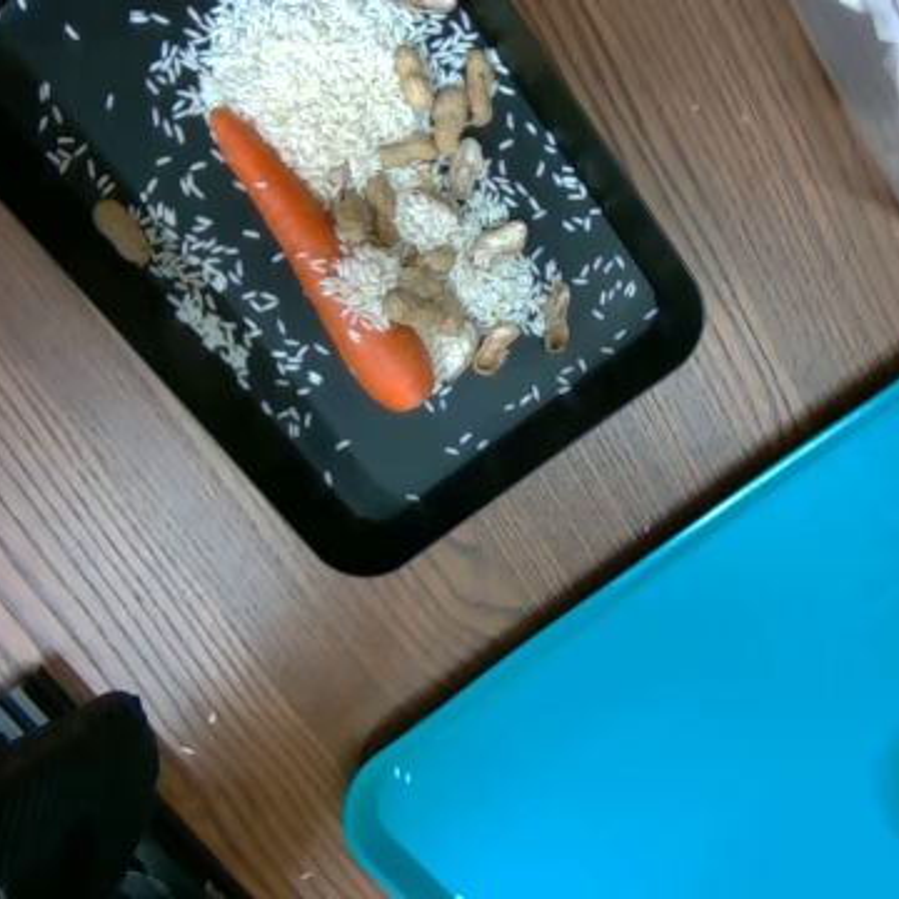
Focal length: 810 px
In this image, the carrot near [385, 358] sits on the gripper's left.
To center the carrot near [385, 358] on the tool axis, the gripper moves 62 millimetres left and 37 millimetres down.
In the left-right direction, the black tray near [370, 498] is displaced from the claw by 77 millimetres left.
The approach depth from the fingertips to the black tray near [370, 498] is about 248 millimetres.
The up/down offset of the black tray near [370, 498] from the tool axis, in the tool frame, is 107 millimetres down.
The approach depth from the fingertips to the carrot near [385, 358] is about 236 millimetres.
